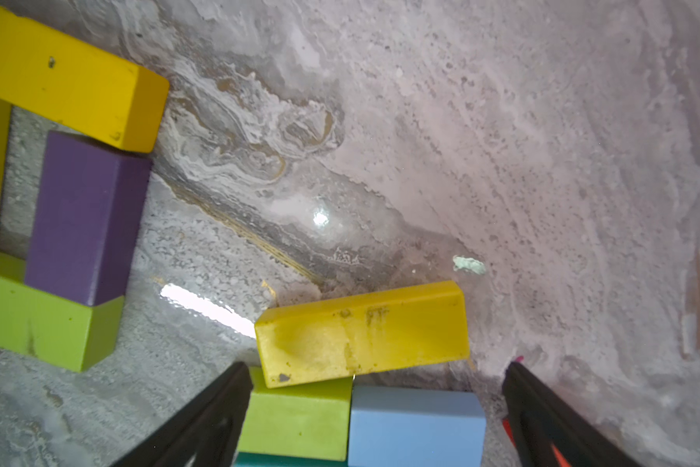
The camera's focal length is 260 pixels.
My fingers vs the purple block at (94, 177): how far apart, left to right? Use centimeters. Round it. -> 11 centimeters to the left.
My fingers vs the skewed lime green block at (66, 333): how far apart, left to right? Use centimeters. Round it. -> 13 centimeters to the left.
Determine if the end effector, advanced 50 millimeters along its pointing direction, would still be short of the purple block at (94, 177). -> Nope.
